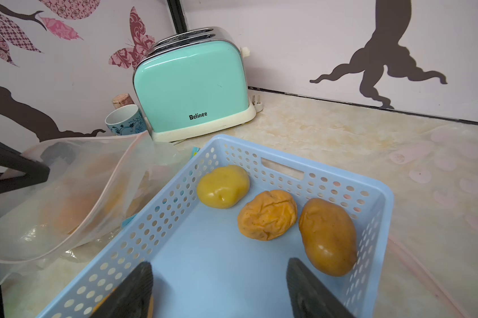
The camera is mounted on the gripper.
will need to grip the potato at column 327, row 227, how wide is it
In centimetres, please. roughly 6.1 centimetres
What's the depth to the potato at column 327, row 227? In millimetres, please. The depth is 223 millimetres.
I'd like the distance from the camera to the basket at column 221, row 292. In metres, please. The basket at column 221, row 292 sits about 0.247 metres away.
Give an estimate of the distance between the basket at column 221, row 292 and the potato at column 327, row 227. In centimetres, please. Roughly 15.3 centimetres in a straight line.
